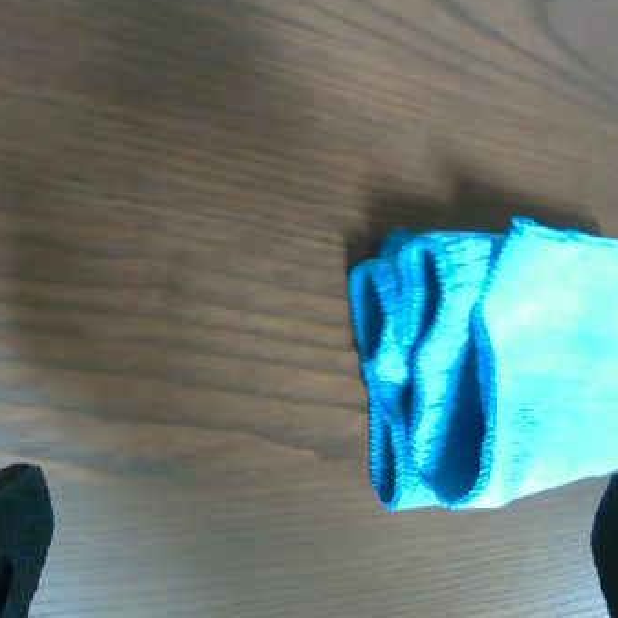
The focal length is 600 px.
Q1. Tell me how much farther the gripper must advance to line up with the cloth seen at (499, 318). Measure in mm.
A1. 145

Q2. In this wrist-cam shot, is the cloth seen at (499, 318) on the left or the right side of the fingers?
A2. right

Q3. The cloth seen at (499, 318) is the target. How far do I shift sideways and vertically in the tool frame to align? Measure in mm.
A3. right 75, then down 47

